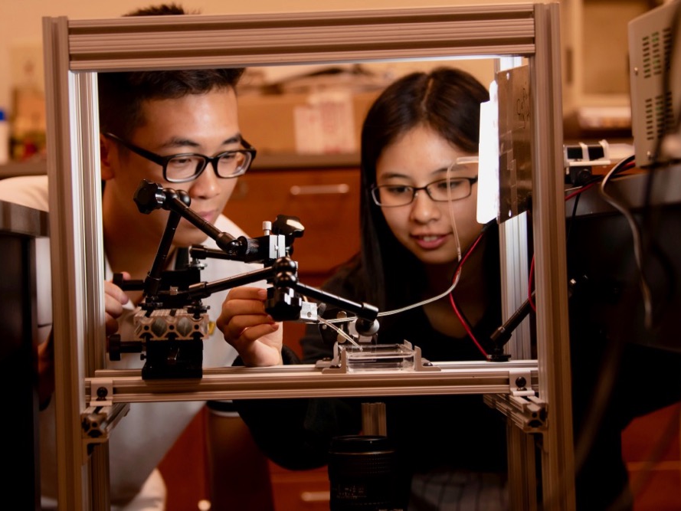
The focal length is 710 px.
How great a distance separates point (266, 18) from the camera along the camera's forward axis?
96 cm

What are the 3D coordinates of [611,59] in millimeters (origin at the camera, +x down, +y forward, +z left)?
(-736, 2684, -1018)

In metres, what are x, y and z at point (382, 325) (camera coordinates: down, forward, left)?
(0.12, 1.24, -0.07)

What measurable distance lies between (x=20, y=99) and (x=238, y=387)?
2.09 m

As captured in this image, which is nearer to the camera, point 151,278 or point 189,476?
point 151,278

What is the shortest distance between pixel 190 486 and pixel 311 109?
1.36m

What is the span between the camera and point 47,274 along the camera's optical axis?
51.1 inches

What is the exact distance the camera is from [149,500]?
1651mm

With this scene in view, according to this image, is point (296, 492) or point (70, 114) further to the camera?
point (296, 492)

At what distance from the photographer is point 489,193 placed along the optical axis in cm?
117

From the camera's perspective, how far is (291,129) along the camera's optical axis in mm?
2466

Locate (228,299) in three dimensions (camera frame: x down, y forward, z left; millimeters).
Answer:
(67, 1073, 170)

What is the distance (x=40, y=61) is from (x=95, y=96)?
70.4 inches

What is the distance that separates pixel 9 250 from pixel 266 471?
788 millimetres

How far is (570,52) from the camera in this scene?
103 inches

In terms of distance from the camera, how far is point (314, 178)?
7.82ft

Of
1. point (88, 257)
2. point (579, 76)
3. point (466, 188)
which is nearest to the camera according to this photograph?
point (88, 257)

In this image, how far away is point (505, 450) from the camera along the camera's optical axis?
51.8 inches

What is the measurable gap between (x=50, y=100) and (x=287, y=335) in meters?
0.56

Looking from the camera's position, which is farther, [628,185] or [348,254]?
[348,254]

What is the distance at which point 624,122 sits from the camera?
2.51 meters

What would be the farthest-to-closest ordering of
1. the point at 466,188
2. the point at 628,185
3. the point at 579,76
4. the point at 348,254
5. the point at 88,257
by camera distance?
the point at 579,76
the point at 348,254
the point at 466,188
the point at 88,257
the point at 628,185

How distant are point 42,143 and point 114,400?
5.98 feet
